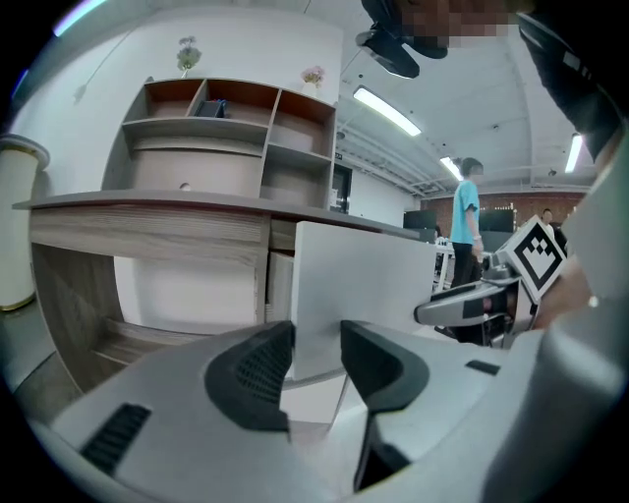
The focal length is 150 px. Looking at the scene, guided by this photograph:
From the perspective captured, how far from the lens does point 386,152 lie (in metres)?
2.300

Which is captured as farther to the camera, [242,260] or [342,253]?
[242,260]

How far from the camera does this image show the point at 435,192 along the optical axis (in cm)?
341.9

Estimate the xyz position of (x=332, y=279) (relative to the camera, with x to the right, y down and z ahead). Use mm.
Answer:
(10, 17, 92)

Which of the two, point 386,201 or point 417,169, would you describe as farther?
point 386,201

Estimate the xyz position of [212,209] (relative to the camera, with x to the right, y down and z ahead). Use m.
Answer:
(-0.106, -0.044, 0.132)

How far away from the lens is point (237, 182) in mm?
425

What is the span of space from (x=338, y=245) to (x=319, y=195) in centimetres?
46.3

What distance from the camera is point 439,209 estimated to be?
339.8 cm

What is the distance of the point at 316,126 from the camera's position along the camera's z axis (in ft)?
1.621

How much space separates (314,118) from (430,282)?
0.665 meters

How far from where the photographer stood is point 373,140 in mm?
2051

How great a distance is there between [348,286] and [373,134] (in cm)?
284.2

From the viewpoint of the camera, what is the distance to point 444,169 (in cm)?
230.8

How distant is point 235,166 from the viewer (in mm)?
414

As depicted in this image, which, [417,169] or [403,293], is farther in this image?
[417,169]

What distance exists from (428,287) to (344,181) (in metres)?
3.452
